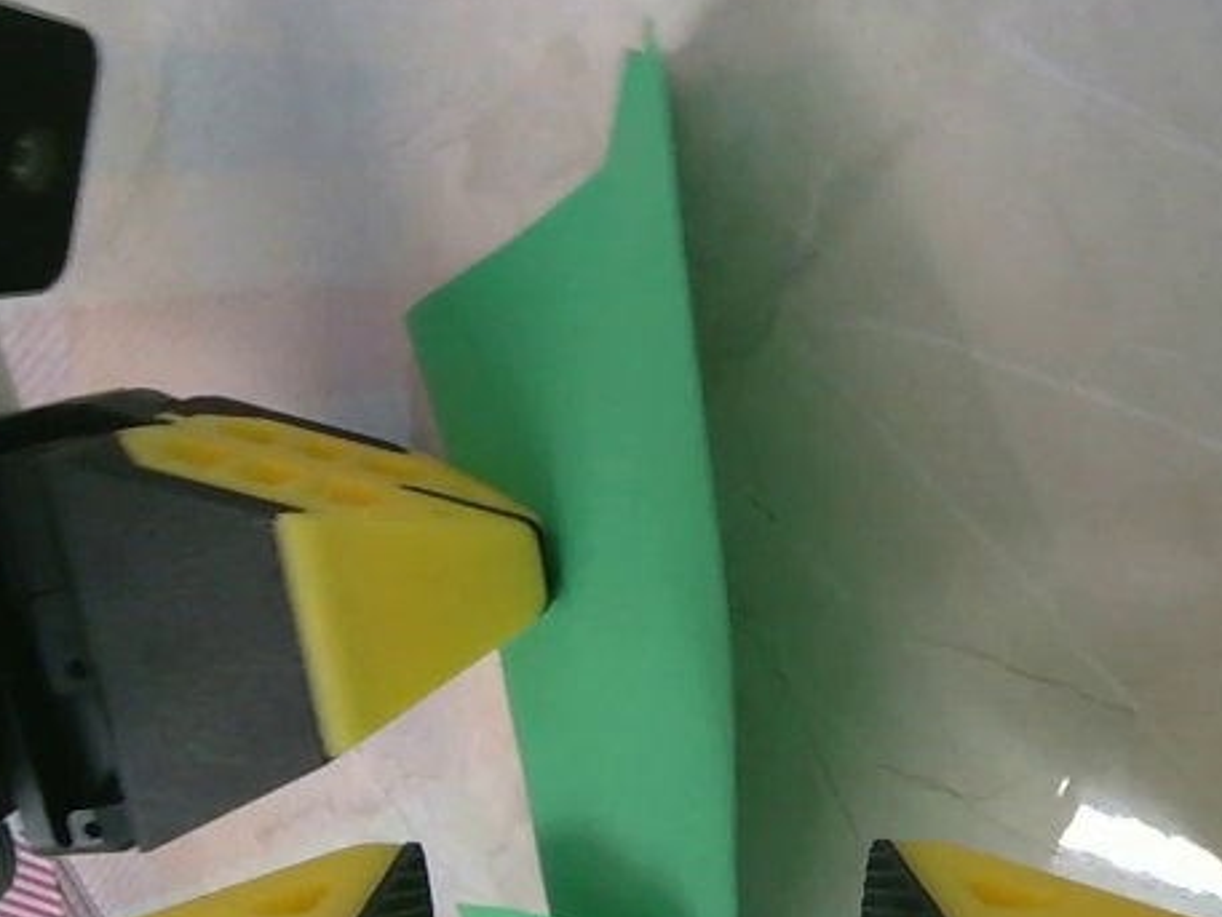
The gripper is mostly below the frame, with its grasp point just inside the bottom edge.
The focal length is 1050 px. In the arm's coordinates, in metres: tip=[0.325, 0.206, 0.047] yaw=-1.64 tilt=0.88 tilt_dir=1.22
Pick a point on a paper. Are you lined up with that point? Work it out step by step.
Paper: at (554, 351)
Spot straight below the gripper: (908, 756)
Gap right in the picture ≈ -0.061 m
Gap up in the picture ≈ 0.041 m
Picture right, in the arm's axes = (cos(yaw), sin(yaw)) = (cos(-1.64), sin(-1.64)) = (-0.069, -0.998)
Picture up, in the arm's axes = (-sin(yaw), cos(yaw)) = (0.998, -0.069)
Move = gap right × picture right + gap up × picture up = -0.061 × (-0.069, -0.998) + 0.041 × (0.998, -0.069) = (0.045, 0.058) m
New position = tip + move = (0.325, 0.206) + (0.045, 0.058) = (0.370, 0.264) m
Distance to move = √(0.045² + 0.058²) = 0.073 m
Lined up (within 0.02 m)? 0.073 ≥ 0.02, so no
